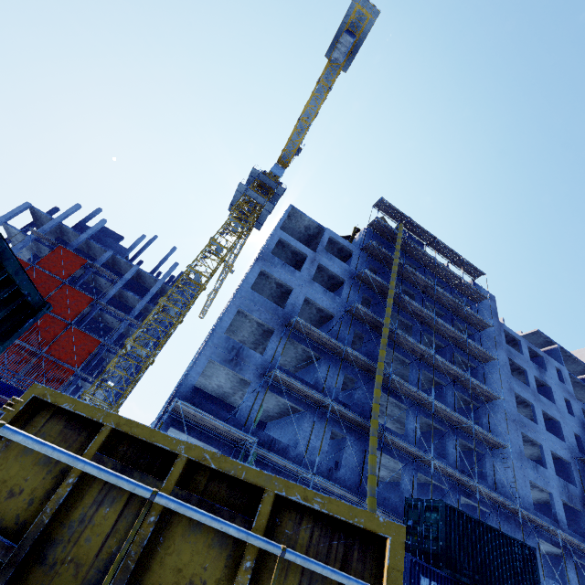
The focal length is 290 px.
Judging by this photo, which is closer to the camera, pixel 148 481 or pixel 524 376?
pixel 148 481

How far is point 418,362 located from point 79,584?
86.7 ft

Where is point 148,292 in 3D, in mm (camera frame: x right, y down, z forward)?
(-20533, 65, 41719)

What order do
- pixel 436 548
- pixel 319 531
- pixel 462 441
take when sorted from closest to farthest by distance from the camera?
pixel 319 531, pixel 436 548, pixel 462 441

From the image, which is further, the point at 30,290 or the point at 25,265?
the point at 25,265

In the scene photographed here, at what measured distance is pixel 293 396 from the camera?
18.4 m

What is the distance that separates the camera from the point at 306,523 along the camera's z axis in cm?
221

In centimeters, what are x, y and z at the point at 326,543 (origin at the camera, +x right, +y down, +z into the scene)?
(25, 183, 213)

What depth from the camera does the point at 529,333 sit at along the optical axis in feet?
130

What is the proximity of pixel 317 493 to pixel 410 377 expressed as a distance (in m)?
24.3

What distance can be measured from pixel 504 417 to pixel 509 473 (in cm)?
478

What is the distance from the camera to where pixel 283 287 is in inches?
934

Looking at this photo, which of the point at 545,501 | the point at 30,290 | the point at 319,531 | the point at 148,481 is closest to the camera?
the point at 319,531

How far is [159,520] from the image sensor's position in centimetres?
224

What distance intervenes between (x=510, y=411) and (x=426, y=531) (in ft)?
65.3

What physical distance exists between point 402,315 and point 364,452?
1292cm

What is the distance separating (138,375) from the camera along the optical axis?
979 inches

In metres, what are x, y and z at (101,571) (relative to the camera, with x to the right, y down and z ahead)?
(-1.35, 1.97, 2.07)

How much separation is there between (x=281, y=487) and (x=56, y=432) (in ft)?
7.05

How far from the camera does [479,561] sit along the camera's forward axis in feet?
43.3

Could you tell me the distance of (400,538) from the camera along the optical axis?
2084 millimetres

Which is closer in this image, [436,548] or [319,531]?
[319,531]

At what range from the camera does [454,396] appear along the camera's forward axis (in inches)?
977
